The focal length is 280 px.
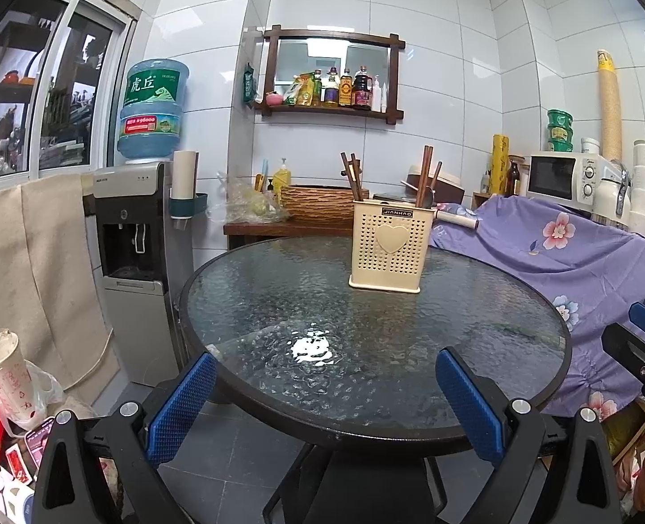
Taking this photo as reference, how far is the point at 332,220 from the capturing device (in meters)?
1.063

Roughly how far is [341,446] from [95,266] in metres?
1.083

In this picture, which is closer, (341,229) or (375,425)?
(375,425)

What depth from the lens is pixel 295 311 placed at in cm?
40.3

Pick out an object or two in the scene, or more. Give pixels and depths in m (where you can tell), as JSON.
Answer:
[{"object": "round glass table", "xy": [484, 329]}, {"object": "cream perforated utensil holder", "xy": [390, 252], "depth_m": 0.463}, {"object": "purple flowered cloth", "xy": [573, 257]}, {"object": "microwave", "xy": [564, 179]}, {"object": "water dispenser", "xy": [136, 257]}, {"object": "basket", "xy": [319, 201], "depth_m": 1.021}]

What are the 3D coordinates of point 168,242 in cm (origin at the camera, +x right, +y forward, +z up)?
(-54.4, 86.1, 7.2)

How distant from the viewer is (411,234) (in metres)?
0.448

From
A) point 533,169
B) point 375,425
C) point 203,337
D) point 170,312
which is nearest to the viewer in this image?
point 375,425

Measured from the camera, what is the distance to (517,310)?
1.398ft

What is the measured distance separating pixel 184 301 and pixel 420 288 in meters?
0.429

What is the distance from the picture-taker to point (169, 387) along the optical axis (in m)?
0.077

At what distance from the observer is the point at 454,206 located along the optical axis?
42.03 inches

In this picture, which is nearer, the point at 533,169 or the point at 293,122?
the point at 533,169

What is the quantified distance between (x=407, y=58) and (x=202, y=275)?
1534 mm

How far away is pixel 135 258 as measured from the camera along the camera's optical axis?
2.771 feet

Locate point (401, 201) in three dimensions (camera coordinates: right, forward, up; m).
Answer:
(0.304, 1.008, 0.234)

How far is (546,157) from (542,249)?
493mm

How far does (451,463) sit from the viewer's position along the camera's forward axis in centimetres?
70.6
